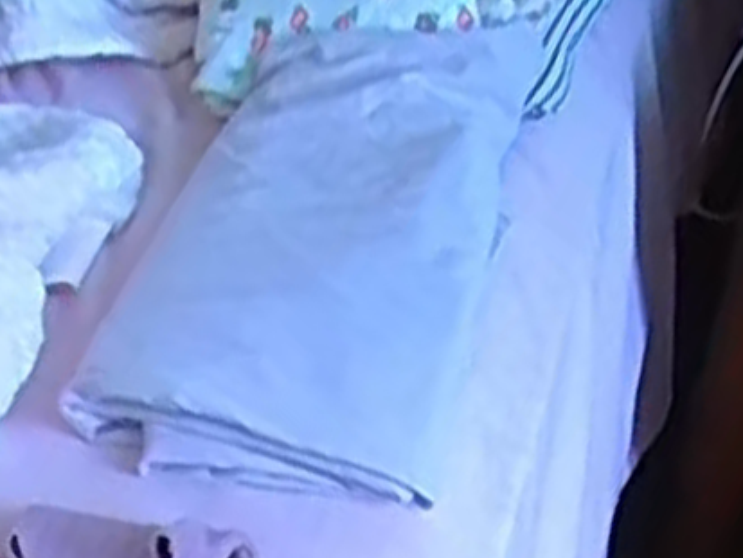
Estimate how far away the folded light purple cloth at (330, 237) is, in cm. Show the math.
Opposite edges: (354, 32), (246, 483)
Physical size ≈ 22.7 cm
Apparent size = √((354 - 246)² + (483 - 32)²) = 464 px
Focal length ≈ 1400 px
Depth = focal length · physical size / apparent size = 1400 · 22.7 / 464 = 68.5 cm
